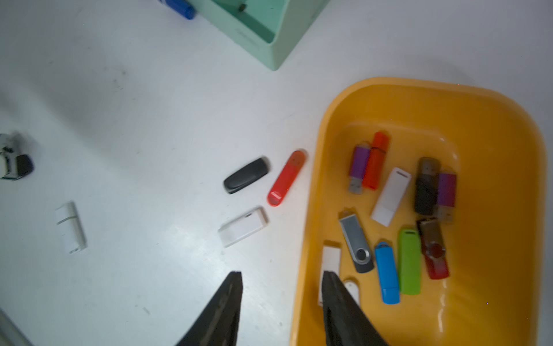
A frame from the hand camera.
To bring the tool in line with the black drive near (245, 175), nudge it left.
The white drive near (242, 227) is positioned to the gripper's left.
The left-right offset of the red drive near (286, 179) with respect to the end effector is 0.4 inches to the right.
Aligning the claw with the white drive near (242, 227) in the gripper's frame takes 1.5 inches to the left and 2.1 inches down.
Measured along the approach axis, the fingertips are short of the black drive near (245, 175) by 5.0 inches.
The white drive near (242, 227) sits 8.2 inches from the camera.
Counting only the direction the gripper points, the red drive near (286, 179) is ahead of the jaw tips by 4.7 inches.
